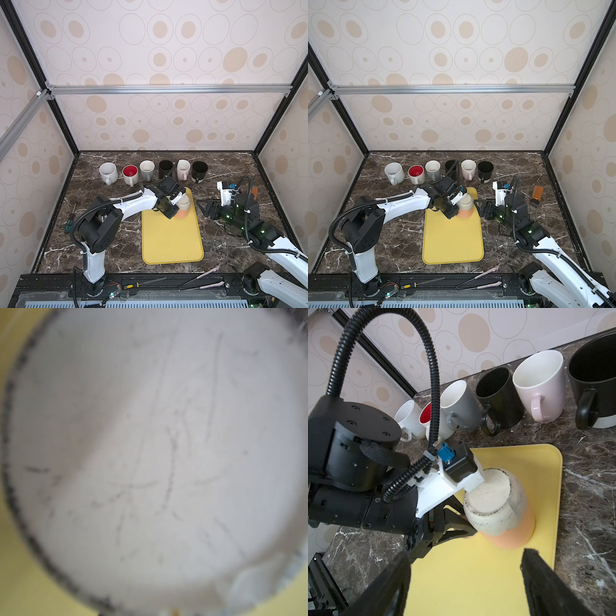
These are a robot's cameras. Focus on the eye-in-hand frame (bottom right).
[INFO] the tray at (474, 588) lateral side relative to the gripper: Right
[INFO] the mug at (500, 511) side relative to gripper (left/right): Right
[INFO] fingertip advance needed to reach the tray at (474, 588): 3.9 inches
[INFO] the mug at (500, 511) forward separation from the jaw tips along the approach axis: 3.7 inches
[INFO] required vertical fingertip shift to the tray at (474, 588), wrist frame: Down by 8.2 inches
